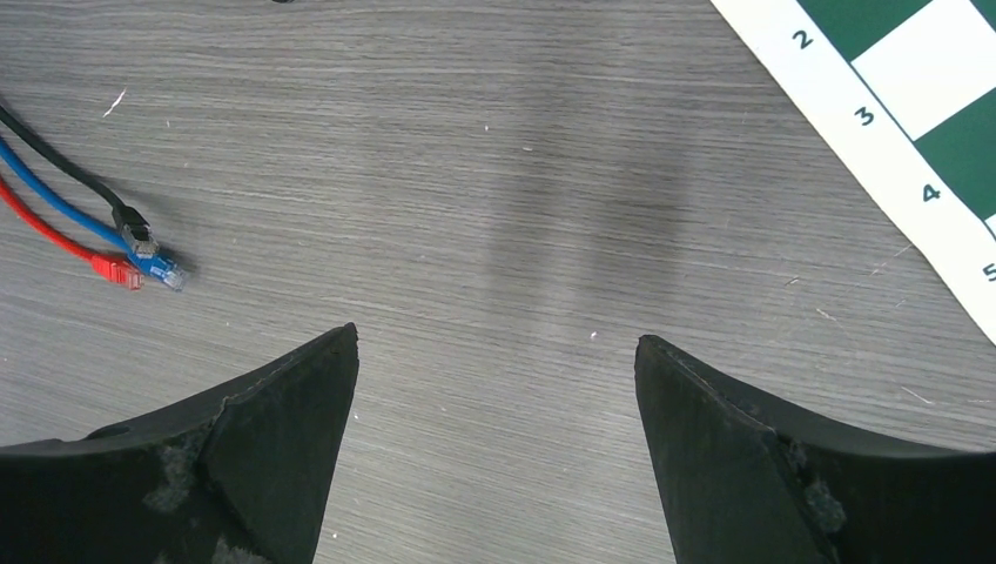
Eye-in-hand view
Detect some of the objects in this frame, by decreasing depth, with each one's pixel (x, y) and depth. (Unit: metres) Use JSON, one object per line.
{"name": "red ethernet cable", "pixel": [116, 269], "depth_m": 0.310}
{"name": "blue ethernet cable", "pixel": [160, 267], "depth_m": 0.302}
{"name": "black ethernet cable", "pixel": [129, 223], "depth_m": 0.289}
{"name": "green white checkered board", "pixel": [903, 92], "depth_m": 0.184}

